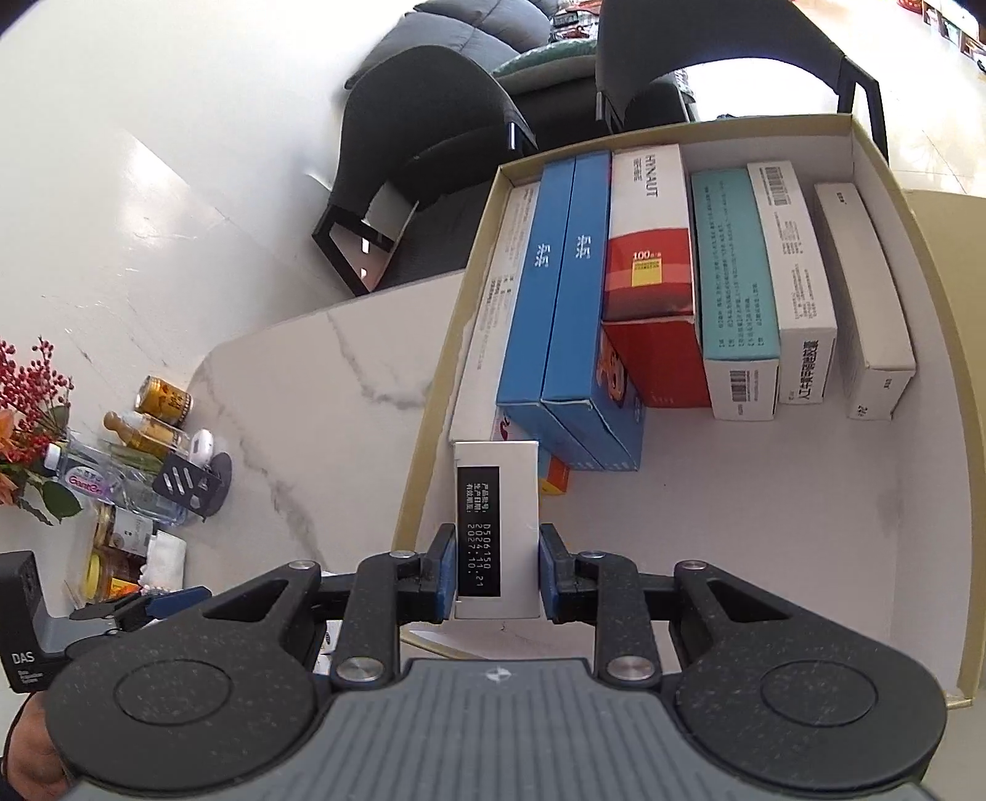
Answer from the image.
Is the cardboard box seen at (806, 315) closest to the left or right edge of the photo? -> right
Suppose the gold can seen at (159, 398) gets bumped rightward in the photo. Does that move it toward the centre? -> yes
